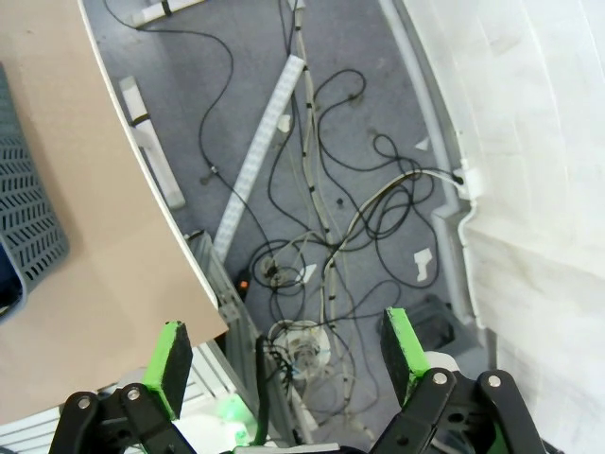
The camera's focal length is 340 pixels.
distance camera the point at column 134, row 314
Use cm. Roughly is fine. Format: JSON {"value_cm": 37}
Depth estimate for the point at column 194, row 413, please. Use cm. Roughly is fine. Format: JSON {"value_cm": 57}
What's the camera's distance to the point at column 429, row 143 in cm? Roughly is fine. Format: JSON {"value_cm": 133}
Which is further off, the point at column 438, row 17 or the point at column 53, row 288? Format: JSON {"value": "point at column 438, row 17"}
Which is the far one, the point at column 217, row 168 or the point at column 50, row 110? Format: JSON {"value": "point at column 217, row 168"}
Length of the straight line joining the point at column 53, row 288 and the point at column 194, row 413 in cm? Roughly is fine. Format: JSON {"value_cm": 37}
Q: distance between the point at column 134, row 314 and the point at column 50, row 110 in cm? Roughly is fine. Format: JSON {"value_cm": 26}
